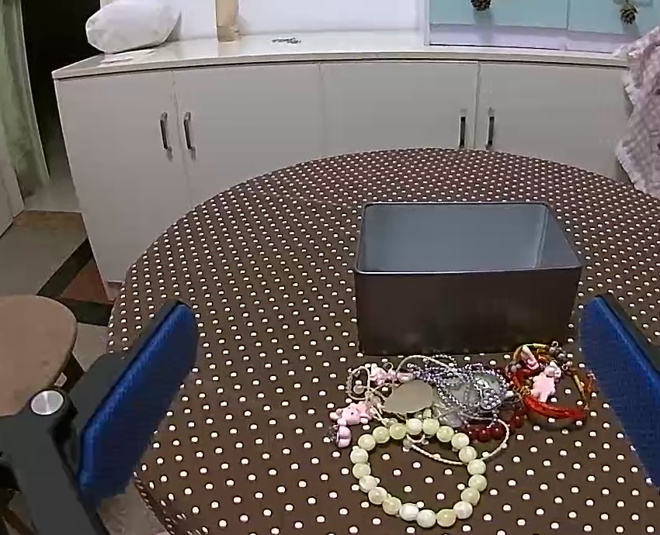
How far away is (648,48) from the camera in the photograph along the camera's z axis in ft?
2.92

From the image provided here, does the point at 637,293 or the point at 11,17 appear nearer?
the point at 637,293

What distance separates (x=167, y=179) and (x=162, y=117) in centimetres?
17.3

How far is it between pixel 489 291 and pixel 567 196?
28.2 centimetres

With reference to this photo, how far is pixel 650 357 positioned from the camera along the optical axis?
78 mm

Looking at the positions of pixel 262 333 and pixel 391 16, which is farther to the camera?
pixel 391 16

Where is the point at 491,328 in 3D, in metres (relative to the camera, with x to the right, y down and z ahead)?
(0.101, 0.042, 0.294)

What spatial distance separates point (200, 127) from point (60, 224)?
49.96 inches

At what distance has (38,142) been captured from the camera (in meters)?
2.15

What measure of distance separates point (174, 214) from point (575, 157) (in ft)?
3.58

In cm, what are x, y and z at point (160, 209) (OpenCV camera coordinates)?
(-48.1, -14.6, 129.4)

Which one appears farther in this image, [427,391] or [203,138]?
[203,138]

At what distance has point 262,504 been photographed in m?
0.23

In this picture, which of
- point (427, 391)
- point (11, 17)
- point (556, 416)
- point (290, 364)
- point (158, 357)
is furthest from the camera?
point (11, 17)

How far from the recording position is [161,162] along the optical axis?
3.974 feet

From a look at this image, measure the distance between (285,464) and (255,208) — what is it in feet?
1.03

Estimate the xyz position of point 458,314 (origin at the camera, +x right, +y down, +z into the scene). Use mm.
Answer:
(78, 31, 290)

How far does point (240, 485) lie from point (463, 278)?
0.566 ft

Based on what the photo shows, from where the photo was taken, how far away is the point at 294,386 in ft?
0.97

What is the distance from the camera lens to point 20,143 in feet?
6.61

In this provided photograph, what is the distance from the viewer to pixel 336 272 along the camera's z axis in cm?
40.1

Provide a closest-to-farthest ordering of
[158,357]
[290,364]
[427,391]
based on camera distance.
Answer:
1. [158,357]
2. [427,391]
3. [290,364]

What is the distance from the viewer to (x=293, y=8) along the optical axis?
136.0cm
